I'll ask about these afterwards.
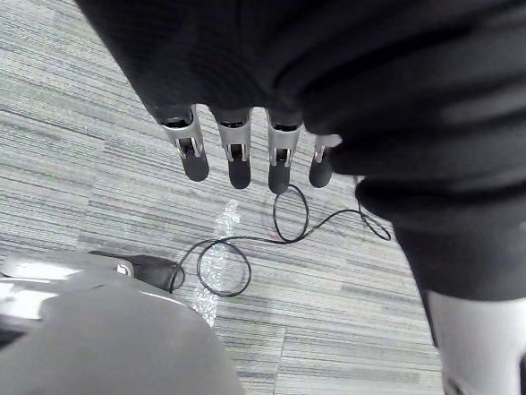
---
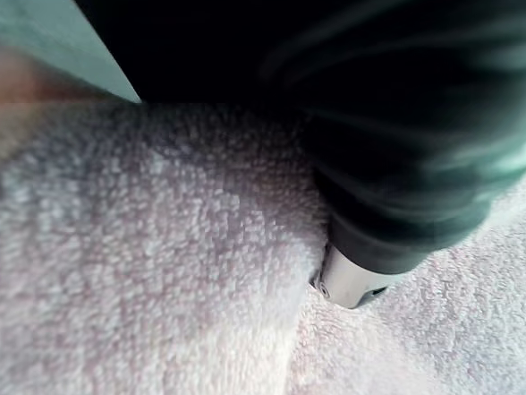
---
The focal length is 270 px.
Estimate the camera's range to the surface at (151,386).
9.4 centimeters
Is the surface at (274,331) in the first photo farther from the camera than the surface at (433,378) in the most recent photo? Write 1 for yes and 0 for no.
1
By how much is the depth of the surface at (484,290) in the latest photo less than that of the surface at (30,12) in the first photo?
41.6 centimeters
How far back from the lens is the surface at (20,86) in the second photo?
8.4 centimeters
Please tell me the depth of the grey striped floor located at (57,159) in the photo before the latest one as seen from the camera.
51.9 centimeters
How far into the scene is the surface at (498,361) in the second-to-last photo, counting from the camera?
6.4 centimeters
